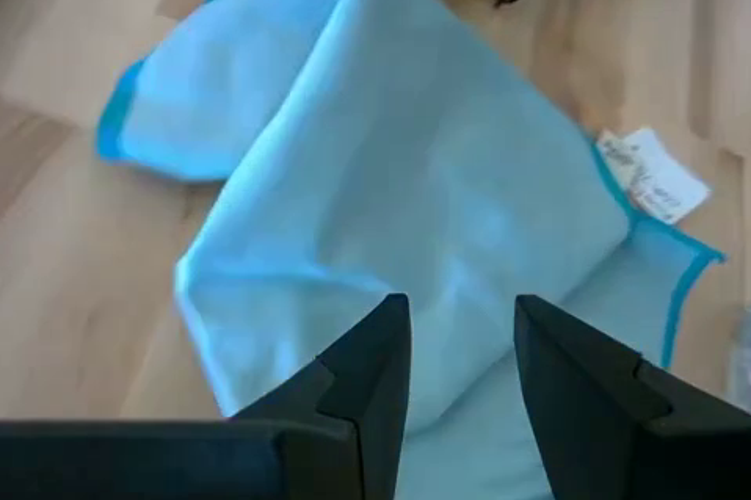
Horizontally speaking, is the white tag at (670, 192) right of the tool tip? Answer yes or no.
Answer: yes
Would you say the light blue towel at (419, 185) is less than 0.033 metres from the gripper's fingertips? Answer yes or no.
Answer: no
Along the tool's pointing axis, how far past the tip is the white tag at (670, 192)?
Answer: 6.3 inches
